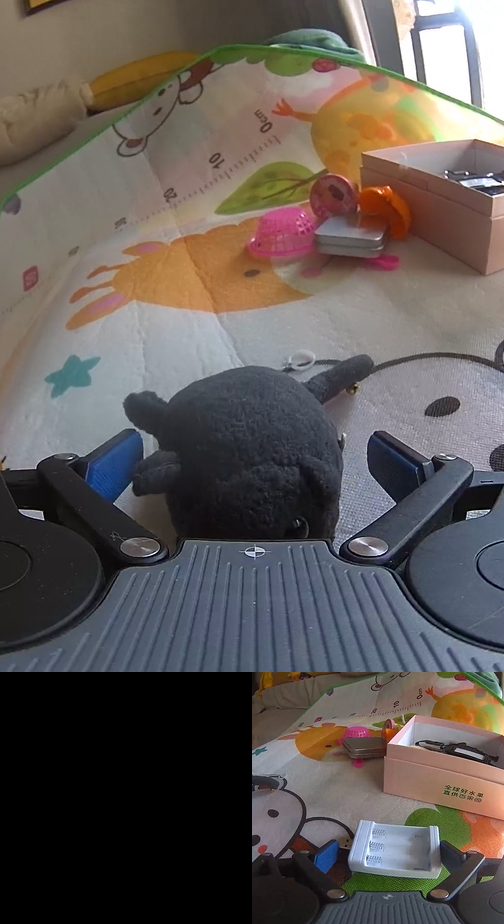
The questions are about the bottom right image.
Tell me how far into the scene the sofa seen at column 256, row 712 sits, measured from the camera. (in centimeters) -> The depth is 137.7 cm.
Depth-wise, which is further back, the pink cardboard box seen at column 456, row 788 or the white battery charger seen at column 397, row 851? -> Looks like the pink cardboard box.
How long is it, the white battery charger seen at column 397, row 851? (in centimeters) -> It's 6.3 cm long.
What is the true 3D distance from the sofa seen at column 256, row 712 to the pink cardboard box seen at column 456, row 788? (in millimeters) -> Somewhere around 2182 mm.
